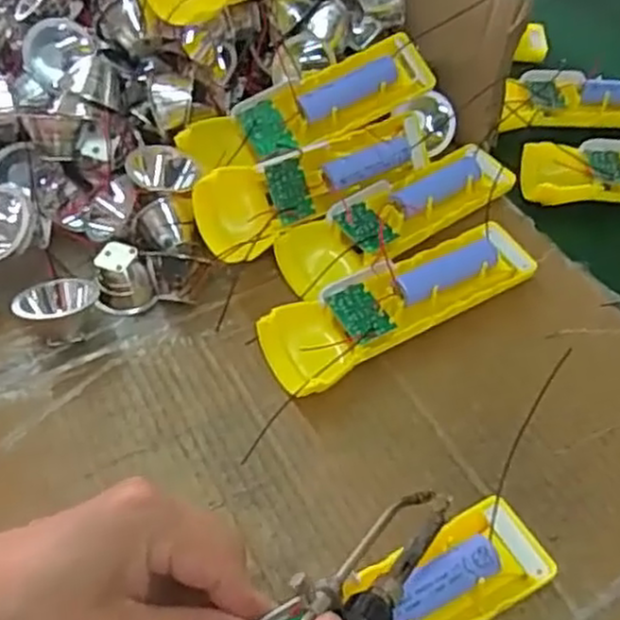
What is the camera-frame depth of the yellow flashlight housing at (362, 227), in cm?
46.1
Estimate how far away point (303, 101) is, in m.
0.444
